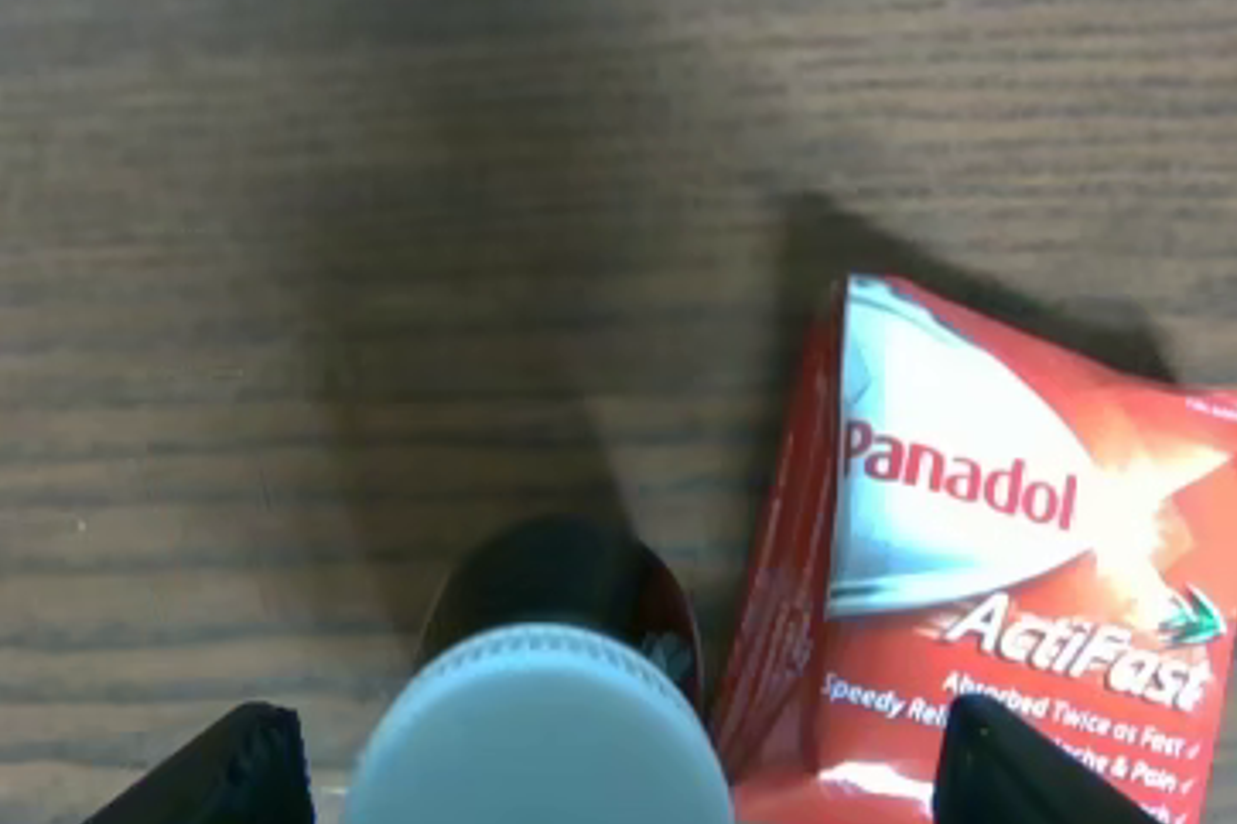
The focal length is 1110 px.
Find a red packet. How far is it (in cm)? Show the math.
Position in the image: (1013, 500)
Endpoints: (761, 535), (1231, 653)
Apparent span = √((1231 - 761)² + (653 - 535)²) = 485 px
Actual span ≈ 7.0 cm
Distance = focal length · actual span / apparent span = 1110 · 7.0 / 485 = 16.0 cm
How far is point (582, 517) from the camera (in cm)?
19.1
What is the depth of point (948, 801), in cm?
9.2
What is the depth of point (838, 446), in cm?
16.4
